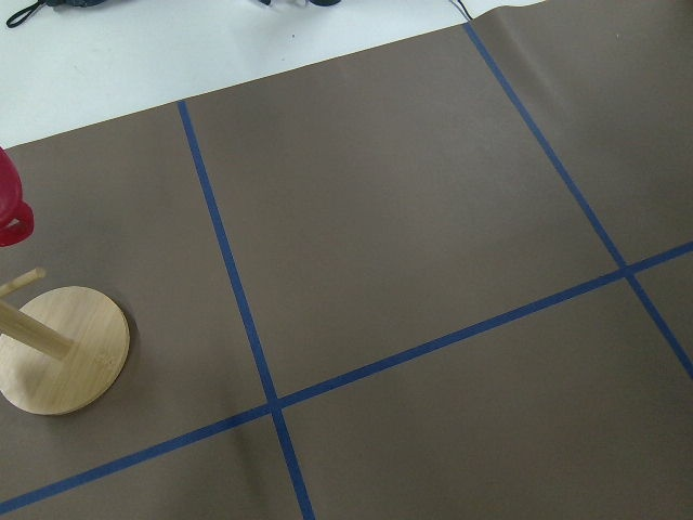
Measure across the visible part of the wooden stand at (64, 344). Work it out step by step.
Real size ≈ 12.7 cm
Endpoints: (64, 287), (64, 413)
Size in pixels = 413 − 287 = 126 px
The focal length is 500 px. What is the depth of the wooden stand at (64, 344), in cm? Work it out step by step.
Distance = focal length × real size / size in pixels = 500 × 12.7 / 126 = 50.4 cm
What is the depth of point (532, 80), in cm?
65.6
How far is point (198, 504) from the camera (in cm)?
44.9
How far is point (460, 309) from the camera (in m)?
0.526
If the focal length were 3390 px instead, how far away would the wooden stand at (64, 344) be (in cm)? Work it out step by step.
Distance = focal length × real size / size in pixels = 3390 × 12.7 / 126 = 341.7 cm
